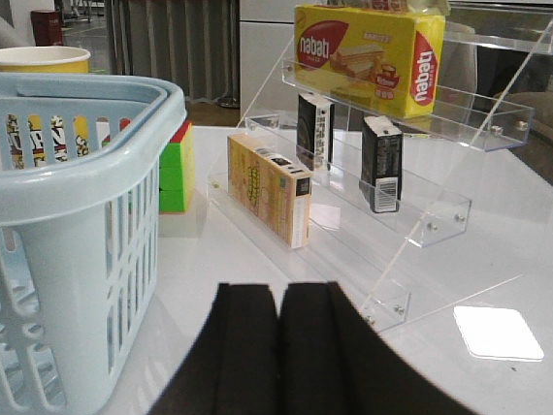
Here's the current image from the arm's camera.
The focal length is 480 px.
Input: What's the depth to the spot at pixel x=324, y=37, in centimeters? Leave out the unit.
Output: 52.3
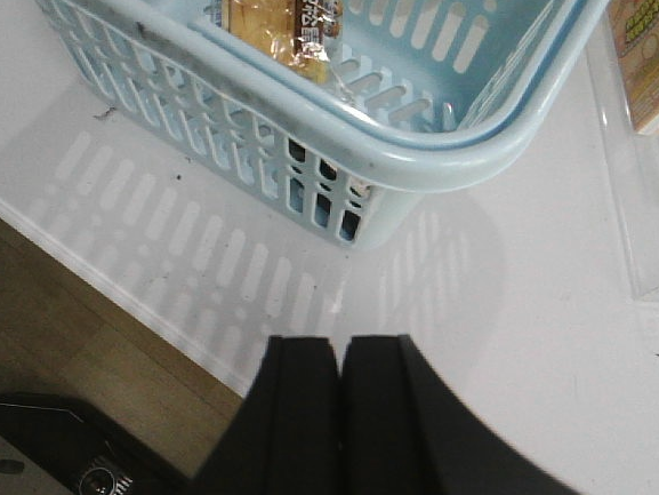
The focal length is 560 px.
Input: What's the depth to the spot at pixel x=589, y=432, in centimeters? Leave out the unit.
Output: 37.0
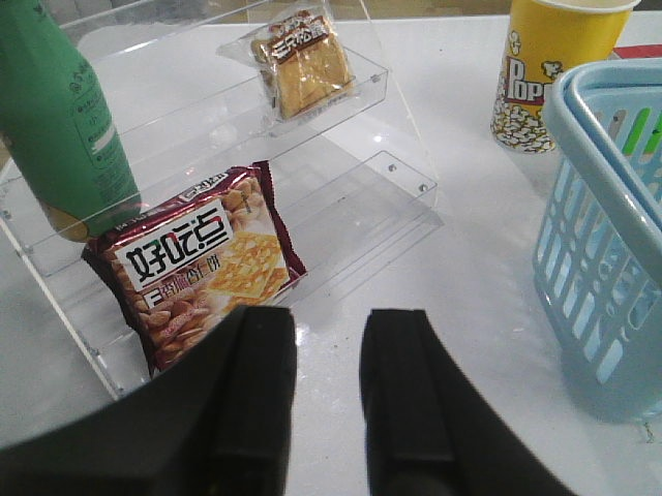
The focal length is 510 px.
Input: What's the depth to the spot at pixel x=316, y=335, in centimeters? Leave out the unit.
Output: 43.1
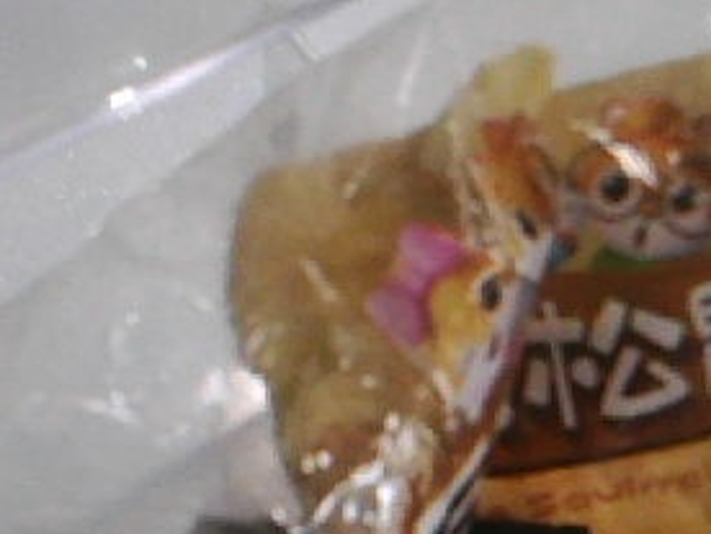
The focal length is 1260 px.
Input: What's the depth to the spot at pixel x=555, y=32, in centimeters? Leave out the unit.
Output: 36.0
